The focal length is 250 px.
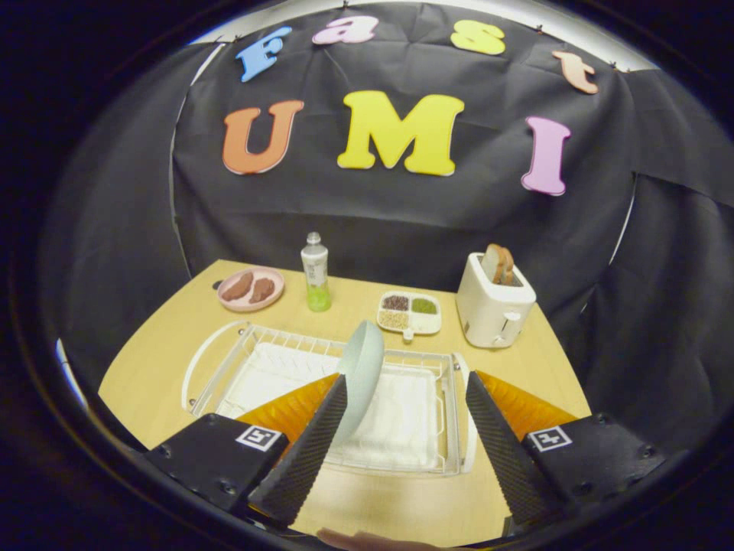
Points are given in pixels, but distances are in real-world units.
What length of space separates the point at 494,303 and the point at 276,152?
79.6 centimetres

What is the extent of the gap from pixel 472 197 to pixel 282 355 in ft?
2.301

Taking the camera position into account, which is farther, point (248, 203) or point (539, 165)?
point (248, 203)

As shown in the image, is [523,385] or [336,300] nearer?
[523,385]

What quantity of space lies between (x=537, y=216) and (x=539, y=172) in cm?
17.2

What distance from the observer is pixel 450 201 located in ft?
2.232

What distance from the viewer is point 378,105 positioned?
564 millimetres

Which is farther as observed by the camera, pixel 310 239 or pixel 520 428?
pixel 310 239

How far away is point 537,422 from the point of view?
6.6cm

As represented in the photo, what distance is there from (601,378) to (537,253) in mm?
605

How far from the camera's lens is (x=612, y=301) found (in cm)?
55.0

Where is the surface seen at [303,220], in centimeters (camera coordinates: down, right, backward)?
(-20.4, -21.2, -77.7)

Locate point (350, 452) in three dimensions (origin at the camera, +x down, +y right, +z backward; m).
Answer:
(0.301, -0.042, -0.275)

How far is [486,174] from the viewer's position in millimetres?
617

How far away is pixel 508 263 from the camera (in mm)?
474

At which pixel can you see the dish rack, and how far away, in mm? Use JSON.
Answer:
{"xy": [442, 399], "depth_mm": 379}

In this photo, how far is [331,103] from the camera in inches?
22.53

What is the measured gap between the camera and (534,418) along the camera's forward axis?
7.0 centimetres
